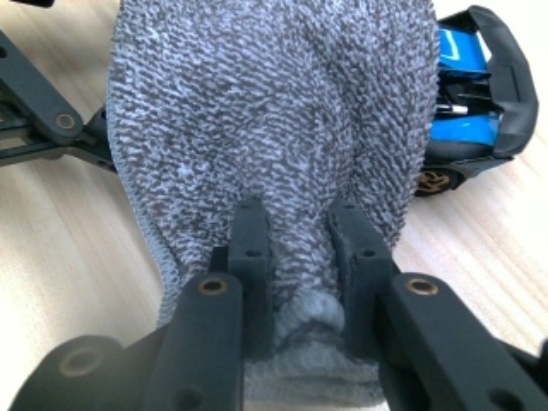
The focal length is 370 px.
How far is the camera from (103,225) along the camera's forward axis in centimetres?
13.9

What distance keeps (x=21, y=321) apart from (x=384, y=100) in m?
0.137

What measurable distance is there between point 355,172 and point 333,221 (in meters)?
0.019

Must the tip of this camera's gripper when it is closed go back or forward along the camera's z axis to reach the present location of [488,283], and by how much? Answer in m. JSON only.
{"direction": "forward", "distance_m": 0.022}

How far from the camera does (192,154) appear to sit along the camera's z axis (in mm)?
90

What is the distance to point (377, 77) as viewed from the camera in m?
0.096

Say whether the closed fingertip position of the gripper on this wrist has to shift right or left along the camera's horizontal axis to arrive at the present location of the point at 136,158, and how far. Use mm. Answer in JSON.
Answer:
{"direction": "left", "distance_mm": 38}

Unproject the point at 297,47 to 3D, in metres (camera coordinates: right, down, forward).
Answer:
(0.006, -0.041, 0.097)

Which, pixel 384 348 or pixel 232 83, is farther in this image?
pixel 232 83

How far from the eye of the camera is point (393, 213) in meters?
0.096

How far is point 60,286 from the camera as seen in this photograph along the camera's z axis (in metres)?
0.130

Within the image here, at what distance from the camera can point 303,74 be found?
9.6cm

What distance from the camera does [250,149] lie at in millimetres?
91

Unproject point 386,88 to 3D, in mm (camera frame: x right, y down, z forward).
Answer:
(29, -30, 96)

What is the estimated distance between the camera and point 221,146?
0.091 metres

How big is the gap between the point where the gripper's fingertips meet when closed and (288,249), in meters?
0.031

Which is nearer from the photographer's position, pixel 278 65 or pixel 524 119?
pixel 278 65

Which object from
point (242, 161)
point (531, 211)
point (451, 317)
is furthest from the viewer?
point (531, 211)

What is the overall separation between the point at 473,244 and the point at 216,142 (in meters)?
0.105

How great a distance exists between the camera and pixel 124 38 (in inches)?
3.68

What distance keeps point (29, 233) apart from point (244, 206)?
0.327 ft

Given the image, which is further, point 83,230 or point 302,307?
point 83,230

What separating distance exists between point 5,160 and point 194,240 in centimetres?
5.9

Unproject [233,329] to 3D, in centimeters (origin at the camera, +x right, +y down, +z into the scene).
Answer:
(-0.6, 1.9, 5.6)

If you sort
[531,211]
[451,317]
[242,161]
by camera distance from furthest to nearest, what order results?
[531,211] > [242,161] > [451,317]

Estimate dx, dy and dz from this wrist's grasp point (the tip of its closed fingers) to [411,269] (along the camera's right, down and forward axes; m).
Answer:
(0.045, 0.017, 0.023)

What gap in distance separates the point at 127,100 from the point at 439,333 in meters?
0.083
